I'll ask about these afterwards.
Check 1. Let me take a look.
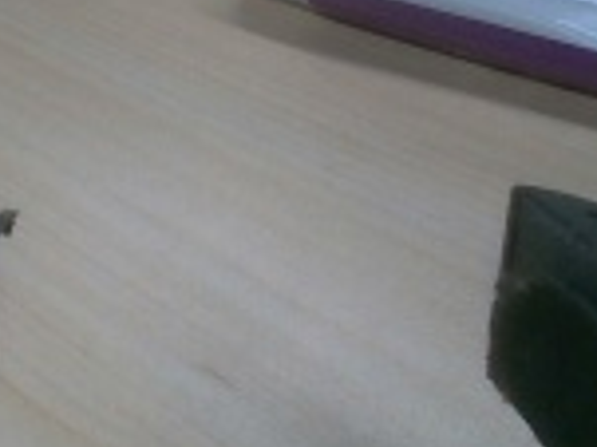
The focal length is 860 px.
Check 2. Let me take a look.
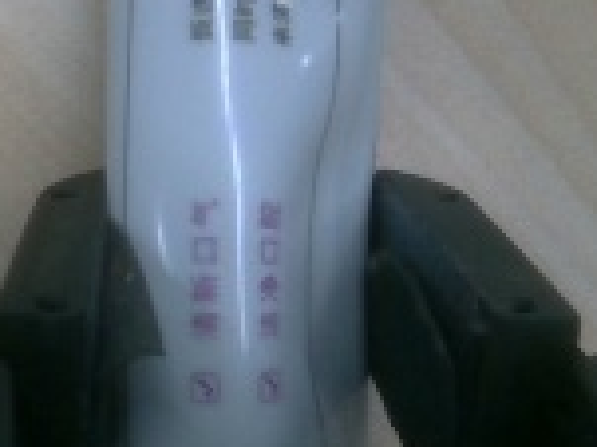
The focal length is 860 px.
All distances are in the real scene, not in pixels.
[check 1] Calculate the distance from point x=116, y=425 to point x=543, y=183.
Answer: 0.090m
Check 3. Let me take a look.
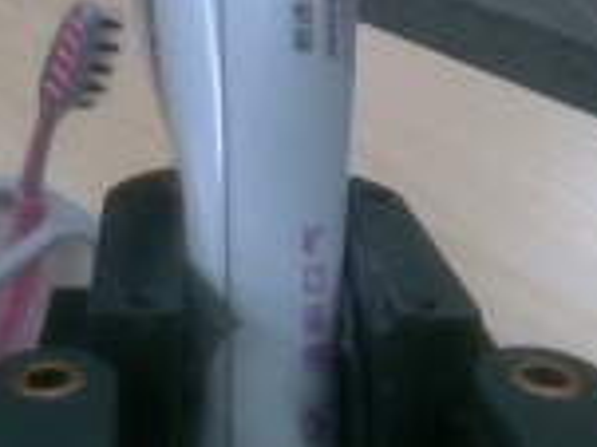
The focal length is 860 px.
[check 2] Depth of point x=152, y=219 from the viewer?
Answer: 0.080m
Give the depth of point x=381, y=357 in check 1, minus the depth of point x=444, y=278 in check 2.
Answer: 0.073m
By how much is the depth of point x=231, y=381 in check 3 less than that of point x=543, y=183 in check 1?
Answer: 0.085m
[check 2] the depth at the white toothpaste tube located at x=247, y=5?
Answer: 0.079m
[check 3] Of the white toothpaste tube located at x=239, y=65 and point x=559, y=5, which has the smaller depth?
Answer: The white toothpaste tube located at x=239, y=65
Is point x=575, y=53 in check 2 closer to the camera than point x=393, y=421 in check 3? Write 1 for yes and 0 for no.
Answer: 0
